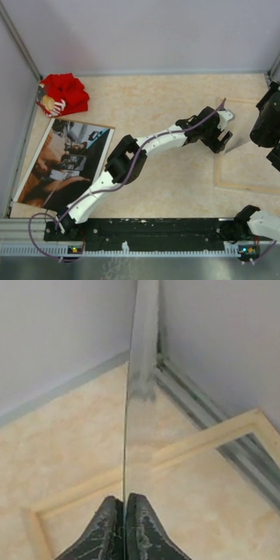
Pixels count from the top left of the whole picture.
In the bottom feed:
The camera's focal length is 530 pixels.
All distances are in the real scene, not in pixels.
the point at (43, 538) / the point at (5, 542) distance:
5 centimetres.
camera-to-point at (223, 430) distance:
71 centimetres.
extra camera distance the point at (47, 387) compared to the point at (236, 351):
13 centimetres.
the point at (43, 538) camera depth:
64 centimetres.
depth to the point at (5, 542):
65 centimetres.
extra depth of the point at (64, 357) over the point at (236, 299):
18 centimetres.
